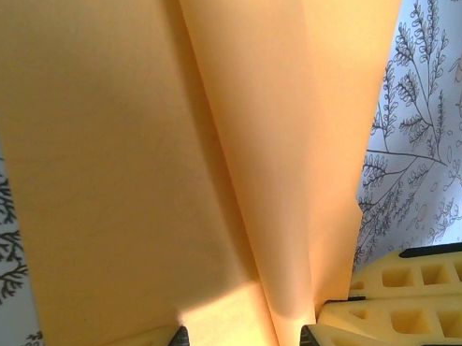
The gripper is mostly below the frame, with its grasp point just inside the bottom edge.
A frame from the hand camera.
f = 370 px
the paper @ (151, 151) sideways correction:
Left: 19 mm
